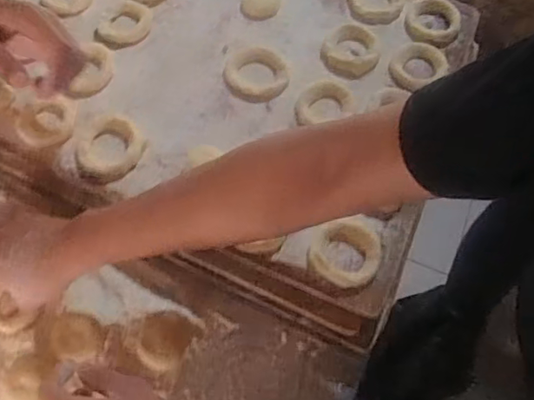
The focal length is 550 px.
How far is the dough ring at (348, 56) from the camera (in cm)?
63.7
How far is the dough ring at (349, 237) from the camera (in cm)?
51.3
